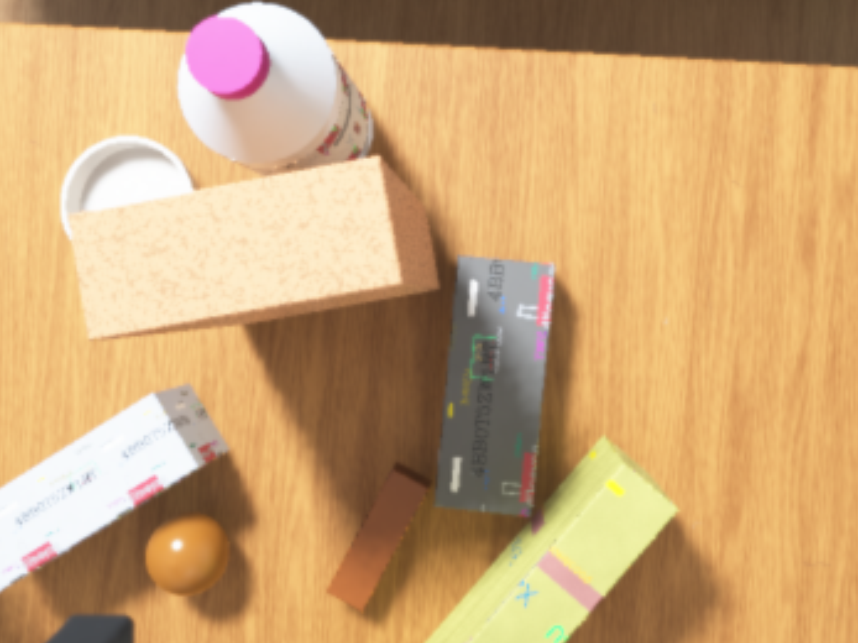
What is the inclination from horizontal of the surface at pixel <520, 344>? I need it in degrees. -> roughly 0°
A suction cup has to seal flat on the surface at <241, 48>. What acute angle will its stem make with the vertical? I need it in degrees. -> roughly 0°
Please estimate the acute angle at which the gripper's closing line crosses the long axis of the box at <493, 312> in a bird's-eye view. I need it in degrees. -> roughly 85°
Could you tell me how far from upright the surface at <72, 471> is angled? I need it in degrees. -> roughly 90°
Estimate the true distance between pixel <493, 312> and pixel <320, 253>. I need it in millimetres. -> roughly 164 millimeters
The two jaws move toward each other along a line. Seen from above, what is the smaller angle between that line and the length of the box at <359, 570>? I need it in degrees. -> roughly 62°
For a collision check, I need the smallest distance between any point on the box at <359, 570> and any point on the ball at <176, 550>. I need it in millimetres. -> roughly 55 millimeters
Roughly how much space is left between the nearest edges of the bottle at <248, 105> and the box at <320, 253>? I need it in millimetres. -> roughly 20 millimeters
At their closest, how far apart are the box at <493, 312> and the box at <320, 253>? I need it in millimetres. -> roughly 10 millimeters
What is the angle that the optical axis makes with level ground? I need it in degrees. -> roughly 85°
